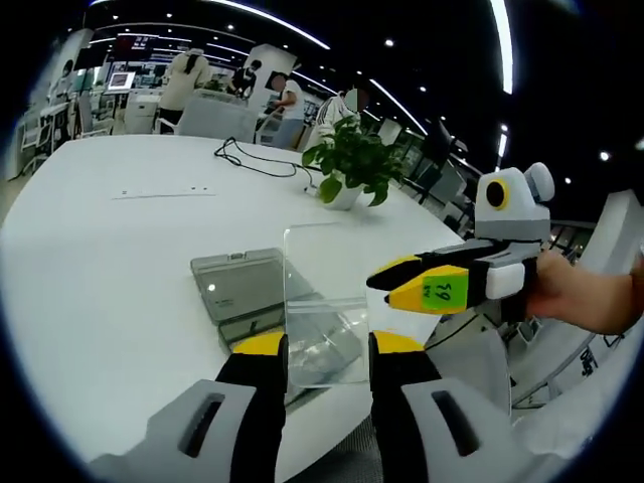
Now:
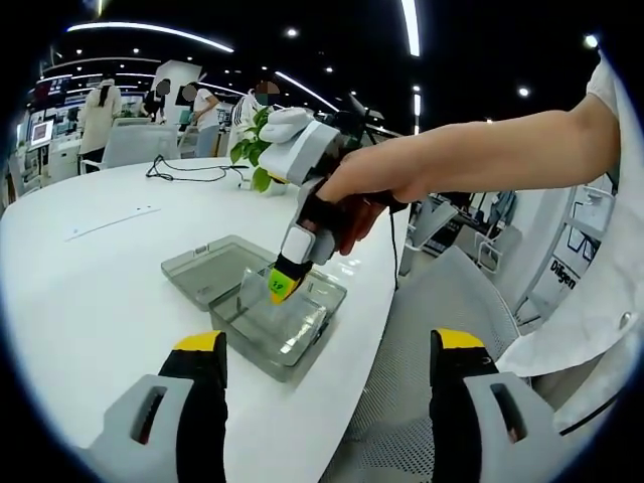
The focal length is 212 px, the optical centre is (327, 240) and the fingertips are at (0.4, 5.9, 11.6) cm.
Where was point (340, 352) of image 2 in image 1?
[336, 403]
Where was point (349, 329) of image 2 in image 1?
[355, 383]
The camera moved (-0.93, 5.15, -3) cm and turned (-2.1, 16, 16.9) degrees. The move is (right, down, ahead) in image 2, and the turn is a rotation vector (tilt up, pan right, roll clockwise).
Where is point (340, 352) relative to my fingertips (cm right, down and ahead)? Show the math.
Match in image 1: (336, 403)
Lens distortion: too large to triangulate
Estimated depth ≈ 25.0 cm
Right of the camera ≈ 1.8 cm
Down from the camera ≈ 14.7 cm
Offset = (right, down, depth) - fingertips = (1.8, 14.7, 25.0) - (0.4, 5.9, 11.6) = (1.4, 8.8, 13.4) cm
Would closing now pinch that exact spot? no
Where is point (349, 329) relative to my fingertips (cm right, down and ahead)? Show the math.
Match in image 1: (355, 383)
Lens distortion: too large to triangulate
Estimated depth ≈ 29.4 cm
Right of the camera ≈ 3.4 cm
Down from the camera ≈ 13.2 cm
Offset = (right, down, depth) - fingertips = (3.4, 13.2, 29.4) - (0.4, 5.9, 11.6) = (3.0, 7.3, 17.8) cm
Would closing now pinch that exact spot? no
